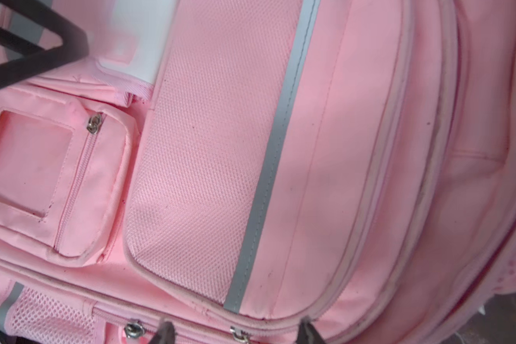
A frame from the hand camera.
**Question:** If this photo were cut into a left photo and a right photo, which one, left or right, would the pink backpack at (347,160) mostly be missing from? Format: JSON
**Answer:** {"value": "left"}

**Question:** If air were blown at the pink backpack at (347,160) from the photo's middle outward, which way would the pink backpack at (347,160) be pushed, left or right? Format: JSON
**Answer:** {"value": "right"}

